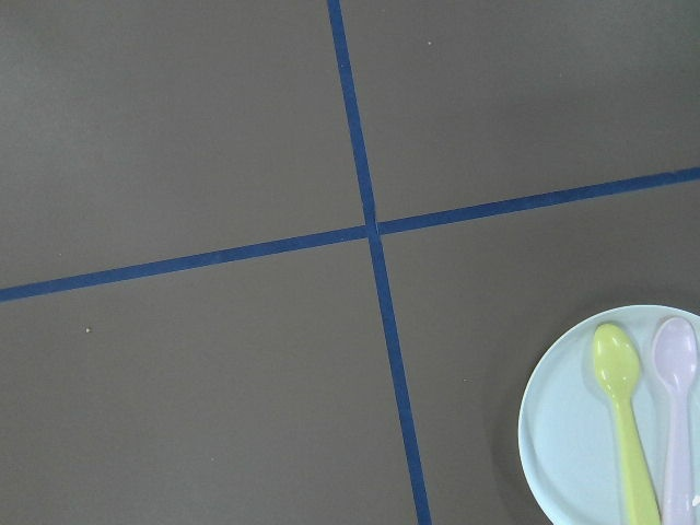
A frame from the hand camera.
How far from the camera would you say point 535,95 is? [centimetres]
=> ~39.9 centimetres
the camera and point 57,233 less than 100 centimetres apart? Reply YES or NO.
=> YES
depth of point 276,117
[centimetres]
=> ~40.3 centimetres
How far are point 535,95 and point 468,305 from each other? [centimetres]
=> ~17.3 centimetres
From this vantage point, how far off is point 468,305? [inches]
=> ~15.4 inches
